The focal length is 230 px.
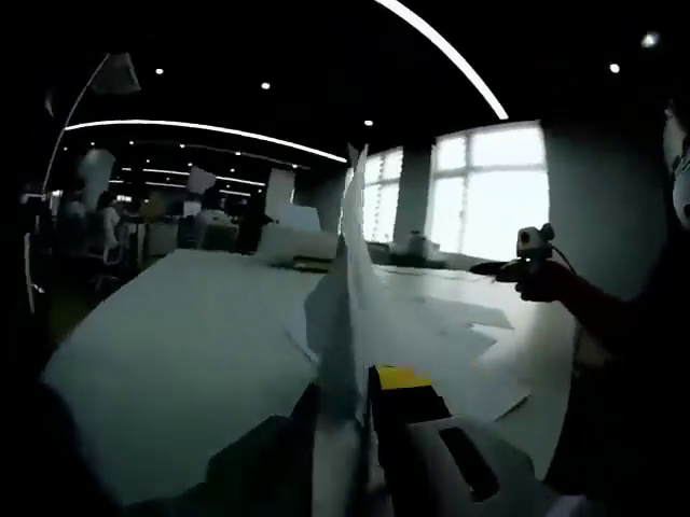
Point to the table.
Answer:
(173, 345)

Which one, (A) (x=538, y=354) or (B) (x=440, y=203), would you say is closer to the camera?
(A) (x=538, y=354)

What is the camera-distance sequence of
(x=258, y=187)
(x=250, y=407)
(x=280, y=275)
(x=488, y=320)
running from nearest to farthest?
(x=250, y=407)
(x=488, y=320)
(x=280, y=275)
(x=258, y=187)

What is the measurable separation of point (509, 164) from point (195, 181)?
3922 mm

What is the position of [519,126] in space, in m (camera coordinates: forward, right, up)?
(1.968, 1.921, 1.640)

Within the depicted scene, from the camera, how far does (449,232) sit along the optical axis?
9.369 feet

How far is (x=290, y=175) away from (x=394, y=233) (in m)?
3.665

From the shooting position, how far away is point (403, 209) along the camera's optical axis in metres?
3.498

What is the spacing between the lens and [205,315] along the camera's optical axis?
0.253 meters

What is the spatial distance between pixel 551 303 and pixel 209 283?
1215 mm

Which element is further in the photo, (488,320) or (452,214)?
(452,214)

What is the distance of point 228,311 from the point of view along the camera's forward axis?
286 mm

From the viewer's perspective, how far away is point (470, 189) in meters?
2.606

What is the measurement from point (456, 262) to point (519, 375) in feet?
8.869

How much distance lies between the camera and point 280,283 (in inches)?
20.77

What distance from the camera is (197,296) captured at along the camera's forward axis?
12.12 inches

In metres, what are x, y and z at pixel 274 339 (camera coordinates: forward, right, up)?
(0.243, -0.106, -0.096)

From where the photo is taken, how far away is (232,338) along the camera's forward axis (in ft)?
0.710
